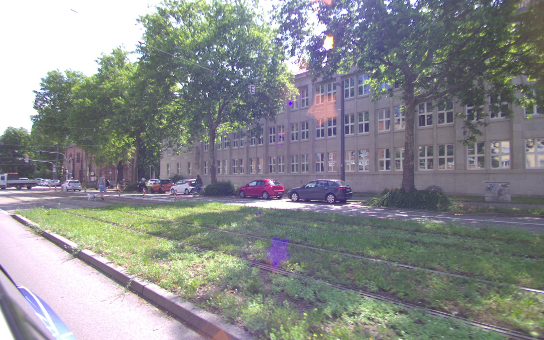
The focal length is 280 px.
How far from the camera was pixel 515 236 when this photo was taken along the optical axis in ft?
20.8

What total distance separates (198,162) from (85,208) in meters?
29.7

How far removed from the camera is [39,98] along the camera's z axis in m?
44.2

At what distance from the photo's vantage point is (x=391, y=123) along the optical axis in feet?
80.9

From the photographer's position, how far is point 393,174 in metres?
24.1

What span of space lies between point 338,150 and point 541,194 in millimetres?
14689

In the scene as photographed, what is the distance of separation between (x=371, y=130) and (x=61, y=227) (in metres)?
23.9

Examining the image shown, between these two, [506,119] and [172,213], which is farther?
[506,119]

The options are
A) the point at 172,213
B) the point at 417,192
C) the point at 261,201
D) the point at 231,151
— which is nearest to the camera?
the point at 172,213

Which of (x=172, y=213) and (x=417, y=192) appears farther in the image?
(x=417, y=192)

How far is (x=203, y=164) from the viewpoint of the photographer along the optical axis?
43.0 metres

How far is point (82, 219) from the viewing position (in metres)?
9.21

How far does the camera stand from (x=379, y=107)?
1004 inches

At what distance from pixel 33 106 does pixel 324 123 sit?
4451cm

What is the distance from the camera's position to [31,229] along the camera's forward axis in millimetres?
7030

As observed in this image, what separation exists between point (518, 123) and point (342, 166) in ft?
38.6

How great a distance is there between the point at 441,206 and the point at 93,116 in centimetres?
3279

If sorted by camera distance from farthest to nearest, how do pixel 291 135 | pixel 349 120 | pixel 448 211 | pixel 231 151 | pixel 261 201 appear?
pixel 231 151 → pixel 291 135 → pixel 349 120 → pixel 261 201 → pixel 448 211

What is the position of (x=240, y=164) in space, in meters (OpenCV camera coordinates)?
(-3.64, -0.64, 37.70)

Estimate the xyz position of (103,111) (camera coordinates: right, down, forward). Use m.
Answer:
(-17.72, -6.06, 30.53)

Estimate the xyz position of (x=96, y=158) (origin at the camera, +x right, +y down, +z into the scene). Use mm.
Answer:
(-33969, -2062, 55911)

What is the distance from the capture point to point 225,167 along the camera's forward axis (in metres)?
42.6

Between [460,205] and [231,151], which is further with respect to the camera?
[231,151]
